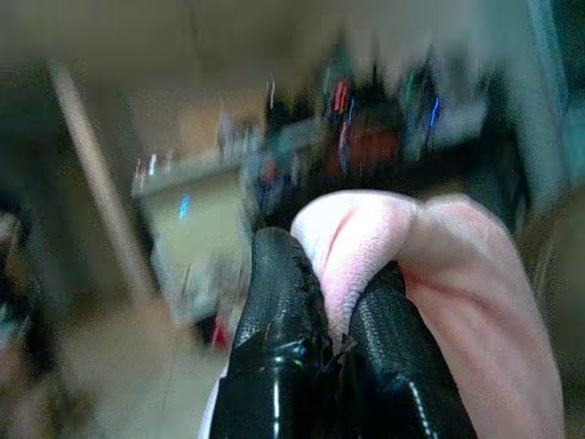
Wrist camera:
Looking through the camera, the pink pillow @ column 438, row 275 is about 9.8cm away.
The distance between the lens and the spot at pixel column 495, row 347 is 9.9cm.
Seen from the camera, the spot at pixel column 255, row 323 lies at a depth of 6.3cm.
The scene depth at the spot at pixel column 308, row 275 is 7.0cm.
The distance from the camera to the spot at pixel column 352, row 248 is 7.4cm.
The spot at pixel column 437, row 319 sits deeper in the scene than the spot at pixel column 306, row 276, by 3.1cm.
Seen from the camera, the spot at pixel column 441, row 311 lies at a depth of 10.1cm.
